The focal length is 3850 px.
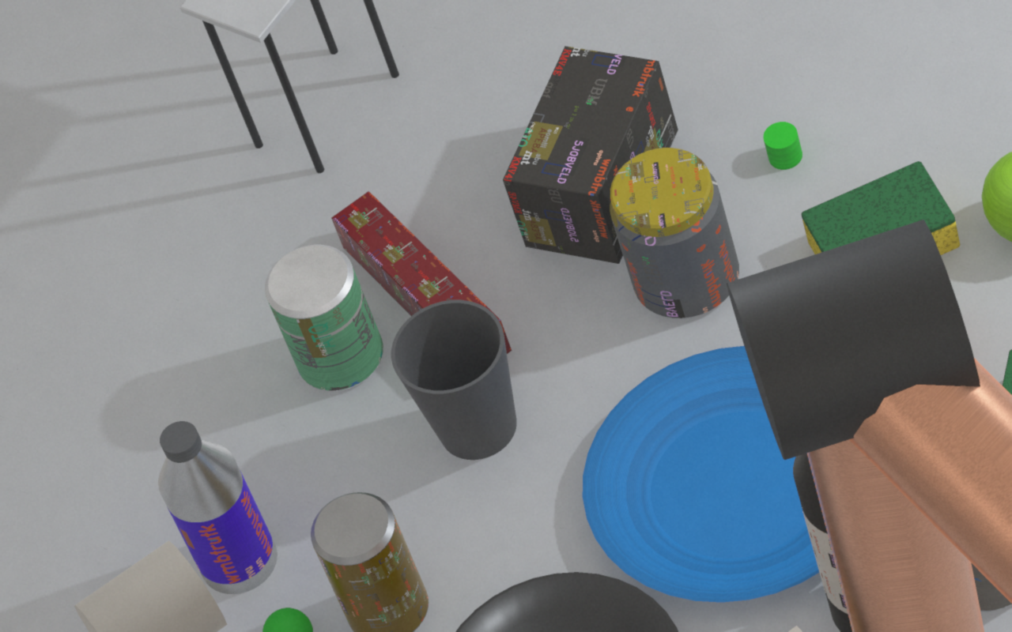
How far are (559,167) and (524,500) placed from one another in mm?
280

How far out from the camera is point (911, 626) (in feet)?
8.020

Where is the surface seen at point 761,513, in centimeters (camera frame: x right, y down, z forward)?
(19.9, 15.4, 300.0)

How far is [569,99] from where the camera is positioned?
3.178 meters

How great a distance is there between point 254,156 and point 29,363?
0.270 meters

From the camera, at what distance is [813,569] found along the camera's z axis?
293.8cm

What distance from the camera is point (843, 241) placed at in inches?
121.91

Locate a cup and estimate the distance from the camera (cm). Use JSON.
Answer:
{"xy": [458, 376], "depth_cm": 311.0}

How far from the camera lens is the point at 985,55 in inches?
127.25

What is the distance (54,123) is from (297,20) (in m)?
0.235

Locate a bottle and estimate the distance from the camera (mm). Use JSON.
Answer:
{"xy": [214, 511], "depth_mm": 2977}

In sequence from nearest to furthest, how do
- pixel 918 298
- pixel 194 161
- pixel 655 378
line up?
pixel 918 298, pixel 655 378, pixel 194 161

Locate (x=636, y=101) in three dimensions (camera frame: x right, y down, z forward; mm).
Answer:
(107, -176, 3161)

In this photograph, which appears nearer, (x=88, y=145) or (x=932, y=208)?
(x=932, y=208)

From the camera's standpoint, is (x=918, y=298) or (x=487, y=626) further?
(x=487, y=626)

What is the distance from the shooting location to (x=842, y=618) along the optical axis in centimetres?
289.9

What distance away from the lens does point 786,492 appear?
9.863ft

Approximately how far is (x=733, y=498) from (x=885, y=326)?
84.9cm

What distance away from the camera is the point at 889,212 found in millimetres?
3104
